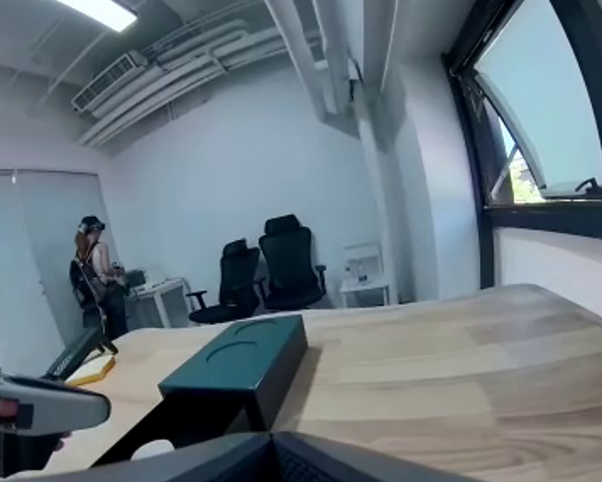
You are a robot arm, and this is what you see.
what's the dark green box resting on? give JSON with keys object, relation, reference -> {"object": "dark green box", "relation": "on", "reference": "wooden table"}
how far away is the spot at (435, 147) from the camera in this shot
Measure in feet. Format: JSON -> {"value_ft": 4}
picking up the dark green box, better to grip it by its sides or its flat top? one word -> sides
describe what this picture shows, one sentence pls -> A wide-angle view of a white room with a green box on a wood-grain table, two black office chairs by the far wall, a person in a cap standing on the left and an open window on the right.
